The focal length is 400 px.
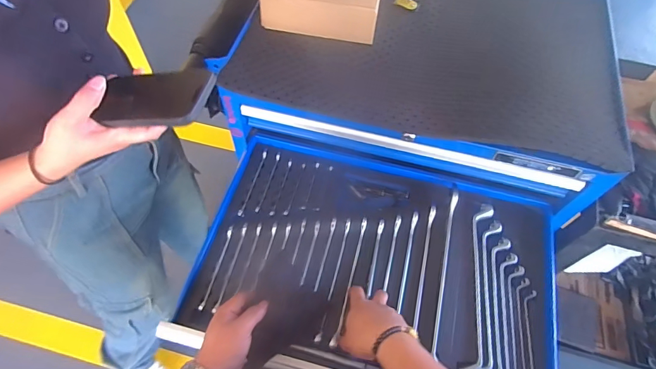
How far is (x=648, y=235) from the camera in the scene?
66.3 cm

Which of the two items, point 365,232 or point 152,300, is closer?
point 365,232

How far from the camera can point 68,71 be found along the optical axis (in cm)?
52.8

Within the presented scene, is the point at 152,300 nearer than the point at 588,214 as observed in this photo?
No

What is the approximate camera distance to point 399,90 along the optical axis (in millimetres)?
675

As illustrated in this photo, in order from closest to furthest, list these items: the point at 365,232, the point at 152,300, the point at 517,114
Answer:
the point at 517,114
the point at 365,232
the point at 152,300

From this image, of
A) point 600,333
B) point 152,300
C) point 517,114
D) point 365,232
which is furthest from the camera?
point 600,333

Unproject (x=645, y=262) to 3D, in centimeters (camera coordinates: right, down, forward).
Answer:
(110.1, 27.3, 137.7)

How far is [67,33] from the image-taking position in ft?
1.69

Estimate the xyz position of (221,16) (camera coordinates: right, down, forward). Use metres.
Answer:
(-0.214, -0.337, 0.809)

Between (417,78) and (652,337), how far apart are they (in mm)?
1260

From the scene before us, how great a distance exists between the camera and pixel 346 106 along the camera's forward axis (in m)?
0.66

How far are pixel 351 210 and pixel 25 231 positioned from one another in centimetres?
55.4

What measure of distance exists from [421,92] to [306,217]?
0.29 meters

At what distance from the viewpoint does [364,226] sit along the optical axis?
70.9 centimetres

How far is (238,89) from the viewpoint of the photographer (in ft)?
2.16

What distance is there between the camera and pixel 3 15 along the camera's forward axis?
45.0 cm

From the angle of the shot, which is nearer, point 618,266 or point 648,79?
point 648,79

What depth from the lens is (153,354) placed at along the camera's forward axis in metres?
1.21

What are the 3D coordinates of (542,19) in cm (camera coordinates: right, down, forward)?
(39.7, -30.5, 75.0)

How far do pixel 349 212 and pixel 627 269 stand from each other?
3.989 ft

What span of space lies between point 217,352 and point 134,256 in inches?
15.06

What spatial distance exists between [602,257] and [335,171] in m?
1.10
